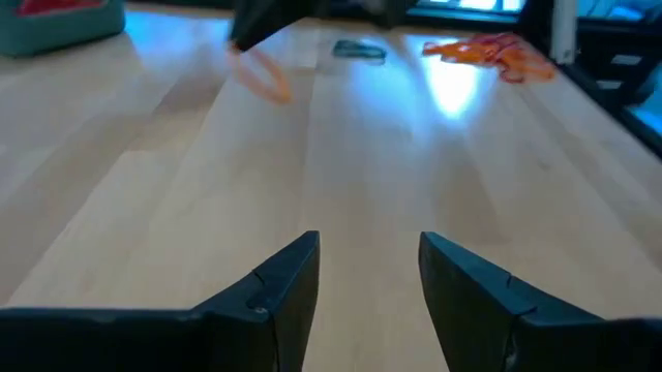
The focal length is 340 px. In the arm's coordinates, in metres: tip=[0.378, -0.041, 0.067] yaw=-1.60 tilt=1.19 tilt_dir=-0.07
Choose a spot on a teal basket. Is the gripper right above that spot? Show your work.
Teal basket: at (37, 34)
Spot straight below the gripper: (341, 347)
Gap right in the image ~ -0.309 m
Gap up in the image ~ 0.290 m
Image right, in the arm's axes = (cos(yaw), sin(yaw)) = (cos(-1.60), sin(-1.60)) = (-0.029, -1.000)
Image up, in the arm's axes = (-sin(yaw), cos(yaw)) = (1.000, -0.029)
Move = gap right * image right + gap up * image up = -0.309 * (-0.029, -1.000) + 0.290 * (1.000, -0.029) = (0.299, 0.301) m
Goal = tip + move = (0.378, -0.041) + (0.299, 0.301) = (0.677, 0.260) m
Length of the move = sqrt(0.299**2 + 0.301**2) = 0.424 m
Lined up (within 0.02 m)? 0.424 >= 0.02, so no
